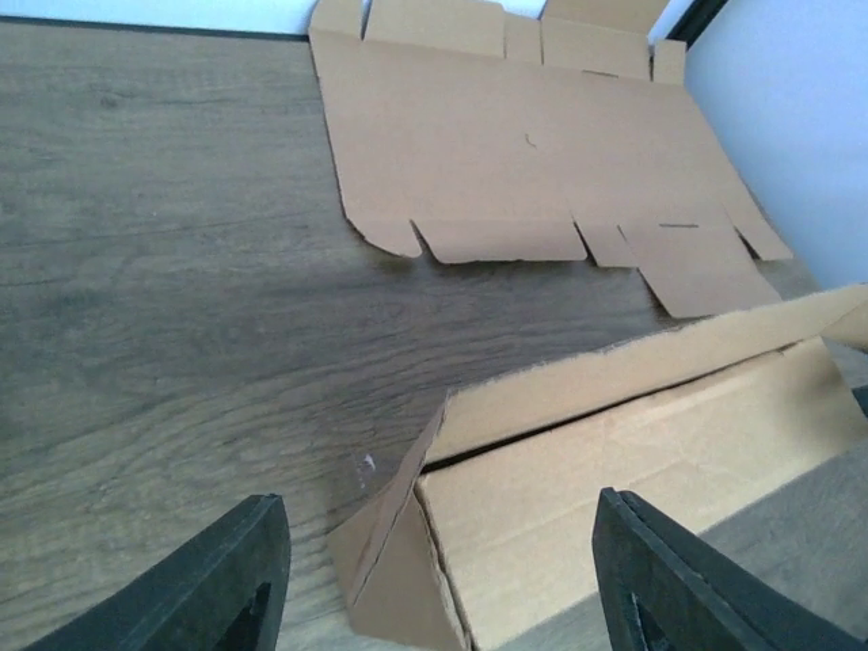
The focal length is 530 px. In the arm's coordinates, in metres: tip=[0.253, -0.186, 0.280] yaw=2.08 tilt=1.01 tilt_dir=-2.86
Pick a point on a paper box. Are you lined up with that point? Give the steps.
Paper box: pixel (700, 417)
Going straight down, the gripper lands at: (293, 606)
Error right in the picture ≈ 0.157 m
Error up in the picture ≈ 0.072 m
Picture right, in the arm's axes = (cos(yaw), sin(yaw)) = (cos(2.08), sin(2.08)) = (-0.487, 0.873)
Picture up, in the arm's axes = (-sin(yaw), cos(yaw)) = (-0.873, -0.487)
Move = error right · picture right + error up · picture up = 0.157 · (-0.487, 0.873) + 0.072 · (-0.873, -0.487) = (-0.139, 0.102) m
Goal = tip + move = (0.253, -0.186) + (-0.139, 0.102) = (0.114, -0.084) m
Length of the move = √((-0.139)² + 0.102²) = 0.172 m
Lined up (within 0.02 m)? 0.172 ≥ 0.02, so no
